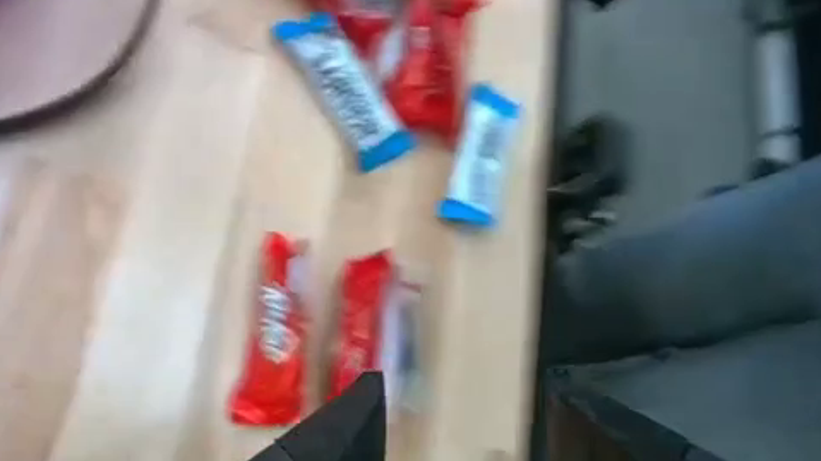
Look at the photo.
What distance lies between the red candy at column 266, row 401 and the tips of the gripper? Answer: approximately 16.2cm
